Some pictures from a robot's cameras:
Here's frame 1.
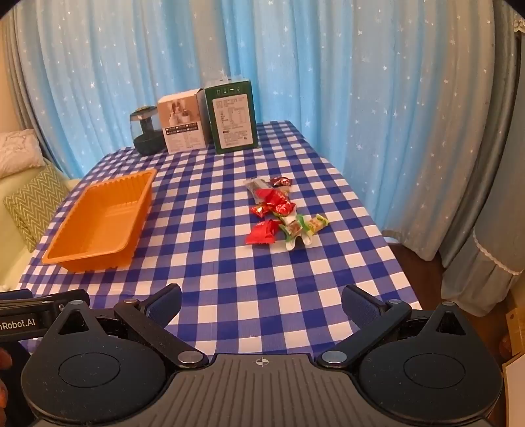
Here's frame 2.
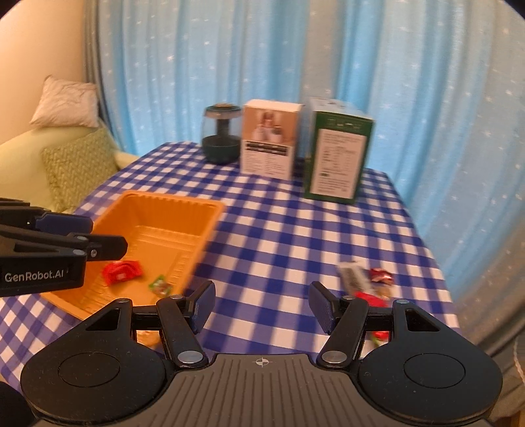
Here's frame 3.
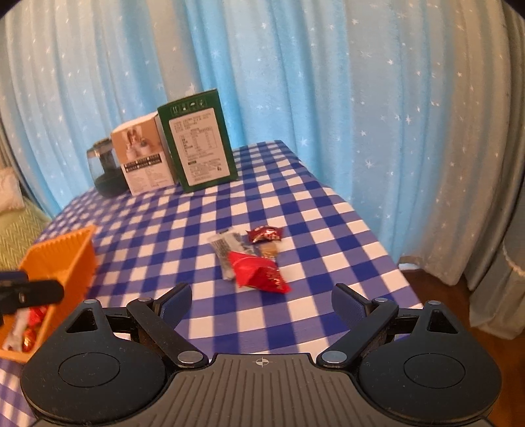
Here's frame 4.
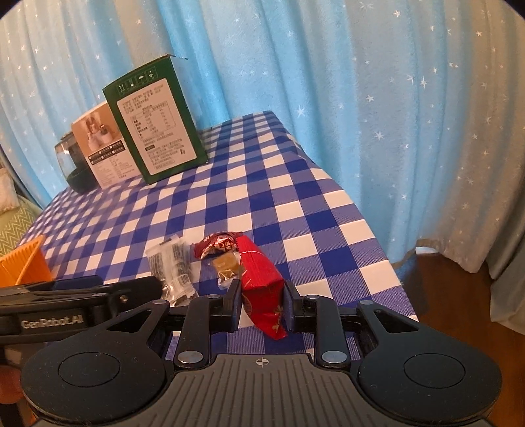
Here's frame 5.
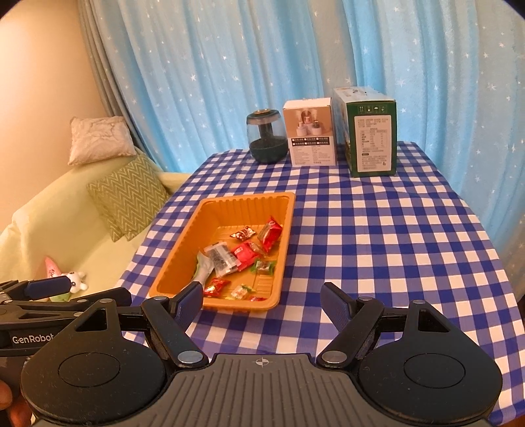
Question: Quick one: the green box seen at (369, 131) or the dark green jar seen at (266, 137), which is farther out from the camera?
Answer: dark green jar

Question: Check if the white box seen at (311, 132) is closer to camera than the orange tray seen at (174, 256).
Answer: No.

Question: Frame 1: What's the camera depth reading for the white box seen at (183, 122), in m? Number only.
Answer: 0.693

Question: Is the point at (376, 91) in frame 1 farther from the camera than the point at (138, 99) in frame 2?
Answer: No.

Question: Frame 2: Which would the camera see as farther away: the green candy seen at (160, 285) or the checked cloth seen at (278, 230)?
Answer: checked cloth

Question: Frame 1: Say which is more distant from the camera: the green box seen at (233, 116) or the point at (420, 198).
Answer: point at (420, 198)

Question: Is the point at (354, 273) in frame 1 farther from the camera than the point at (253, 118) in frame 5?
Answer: No.

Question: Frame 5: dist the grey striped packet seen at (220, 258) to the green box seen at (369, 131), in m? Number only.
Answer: 0.448

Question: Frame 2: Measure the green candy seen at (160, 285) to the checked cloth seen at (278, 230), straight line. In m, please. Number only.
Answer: 0.235

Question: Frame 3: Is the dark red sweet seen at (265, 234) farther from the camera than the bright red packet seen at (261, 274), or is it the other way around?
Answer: dark red sweet

